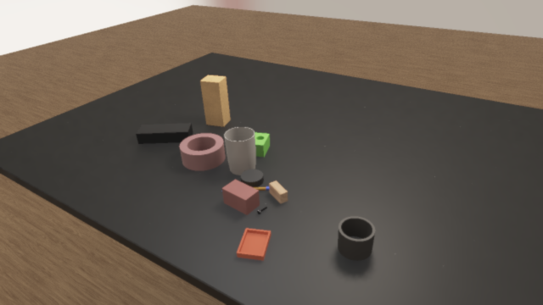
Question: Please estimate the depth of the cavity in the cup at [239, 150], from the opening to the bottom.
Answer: roughly 99 millimetres

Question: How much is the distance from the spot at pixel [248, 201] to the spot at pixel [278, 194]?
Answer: roughly 76 millimetres

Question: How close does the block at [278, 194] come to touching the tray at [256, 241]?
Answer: roughly 101 millimetres

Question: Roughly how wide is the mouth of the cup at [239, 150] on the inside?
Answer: roughly 73 millimetres

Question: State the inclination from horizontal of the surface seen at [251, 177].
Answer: roughly 1°

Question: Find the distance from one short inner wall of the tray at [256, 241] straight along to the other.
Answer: roughly 62 millimetres

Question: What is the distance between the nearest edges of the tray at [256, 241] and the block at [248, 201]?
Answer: roughly 54 millimetres

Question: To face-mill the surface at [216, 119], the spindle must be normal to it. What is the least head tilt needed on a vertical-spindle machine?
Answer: roughly 90°

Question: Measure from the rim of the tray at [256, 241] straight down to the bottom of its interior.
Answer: roughly 8 millimetres

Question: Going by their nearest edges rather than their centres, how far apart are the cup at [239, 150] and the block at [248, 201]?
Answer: roughly 72 millimetres

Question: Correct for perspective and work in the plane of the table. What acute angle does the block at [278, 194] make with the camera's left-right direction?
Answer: roughly 60°

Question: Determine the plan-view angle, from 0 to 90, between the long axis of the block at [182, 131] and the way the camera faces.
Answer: roughly 89°

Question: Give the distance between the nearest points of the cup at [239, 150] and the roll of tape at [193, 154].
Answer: roughly 26 millimetres

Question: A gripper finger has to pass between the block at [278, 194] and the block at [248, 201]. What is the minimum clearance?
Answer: roughly 41 millimetres

